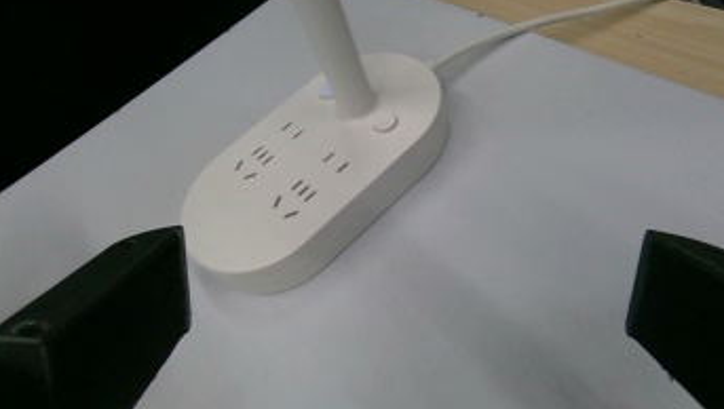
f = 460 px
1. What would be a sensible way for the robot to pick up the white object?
Grip it gently by the upright post and take care not to tug on the cord.
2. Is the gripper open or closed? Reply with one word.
Open
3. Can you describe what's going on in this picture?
A white, rounded base with several power outlets and an upright post sits on a pale surface, with a cord running off behind it. Two dark gripper fingers reach in from the left and right edges. The upper left corner is black, and a strip of light wood shows at the upper right.
4. Estimate the camera's range to the point at <385, 121>.
Roughly 0.262 m.
